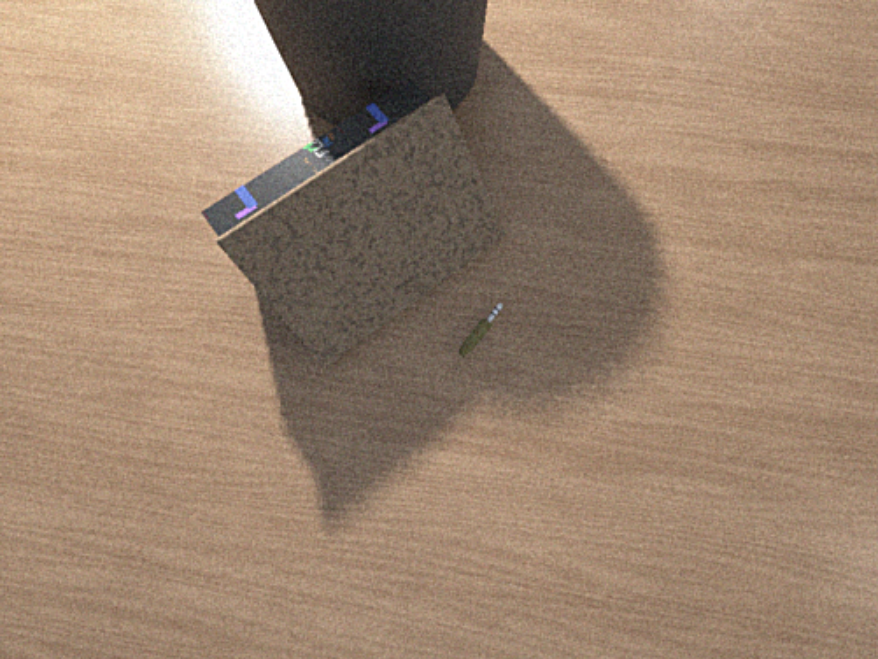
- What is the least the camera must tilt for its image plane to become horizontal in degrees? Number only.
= 18
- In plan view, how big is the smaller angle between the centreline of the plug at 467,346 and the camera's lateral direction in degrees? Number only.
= 52
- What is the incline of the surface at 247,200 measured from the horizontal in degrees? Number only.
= 0
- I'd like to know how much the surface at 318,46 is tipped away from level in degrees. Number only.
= 88
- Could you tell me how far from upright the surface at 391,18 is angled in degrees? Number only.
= 1
